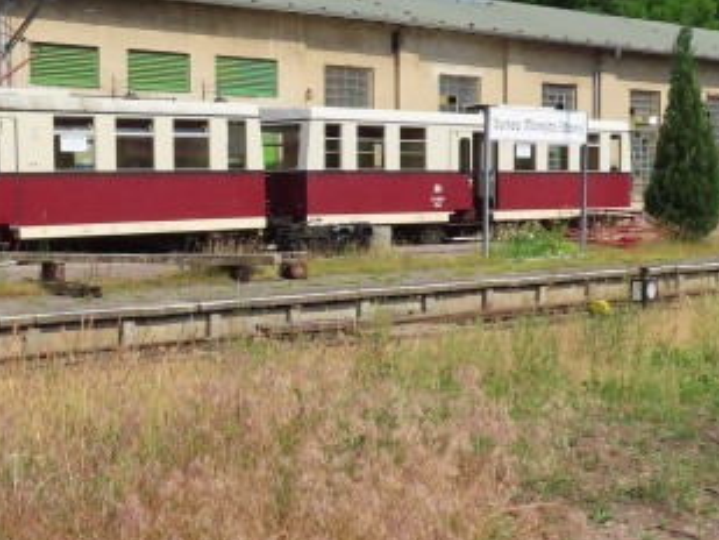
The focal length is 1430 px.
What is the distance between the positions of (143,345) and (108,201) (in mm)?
9695

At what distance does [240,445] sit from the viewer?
6.45m

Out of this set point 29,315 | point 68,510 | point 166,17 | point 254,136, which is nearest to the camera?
point 68,510

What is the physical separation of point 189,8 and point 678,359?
19.7m

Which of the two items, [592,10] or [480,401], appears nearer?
[480,401]

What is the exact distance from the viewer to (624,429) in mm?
10381

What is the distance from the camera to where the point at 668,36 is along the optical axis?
47.9 meters

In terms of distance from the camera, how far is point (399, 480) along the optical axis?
586 centimetres

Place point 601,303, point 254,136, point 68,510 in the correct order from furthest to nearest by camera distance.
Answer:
point 254,136, point 601,303, point 68,510

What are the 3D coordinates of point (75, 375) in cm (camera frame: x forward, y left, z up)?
(979, 197, -74)

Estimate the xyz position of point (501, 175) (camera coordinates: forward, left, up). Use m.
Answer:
(30.10, -2.80, 1.91)

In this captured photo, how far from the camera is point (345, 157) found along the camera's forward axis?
26.6 metres

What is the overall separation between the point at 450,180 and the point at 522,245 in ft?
7.68

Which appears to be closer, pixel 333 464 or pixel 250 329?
pixel 333 464

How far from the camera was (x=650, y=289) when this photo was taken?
19.4 metres

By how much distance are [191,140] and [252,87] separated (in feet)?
29.9

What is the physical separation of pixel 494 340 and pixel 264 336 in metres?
2.14

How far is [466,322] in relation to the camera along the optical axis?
17.0 m

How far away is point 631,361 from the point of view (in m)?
13.3

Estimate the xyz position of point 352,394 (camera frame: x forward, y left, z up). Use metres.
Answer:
(7.77, 0.05, -0.67)

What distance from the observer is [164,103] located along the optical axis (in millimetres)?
23330

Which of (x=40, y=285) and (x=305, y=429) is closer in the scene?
(x=305, y=429)

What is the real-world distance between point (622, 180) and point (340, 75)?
6.94 meters
